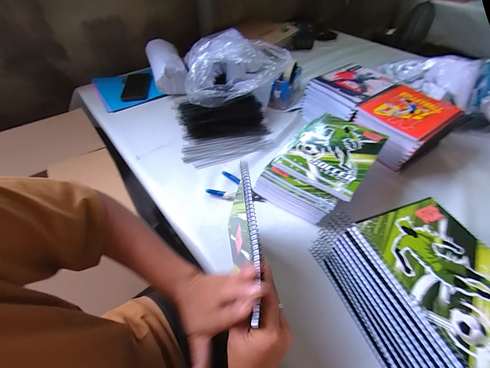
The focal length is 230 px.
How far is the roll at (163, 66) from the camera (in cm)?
79.2
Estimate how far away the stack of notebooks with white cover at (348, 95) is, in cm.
65.7
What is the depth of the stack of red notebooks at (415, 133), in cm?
57.2
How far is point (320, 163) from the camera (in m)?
0.442
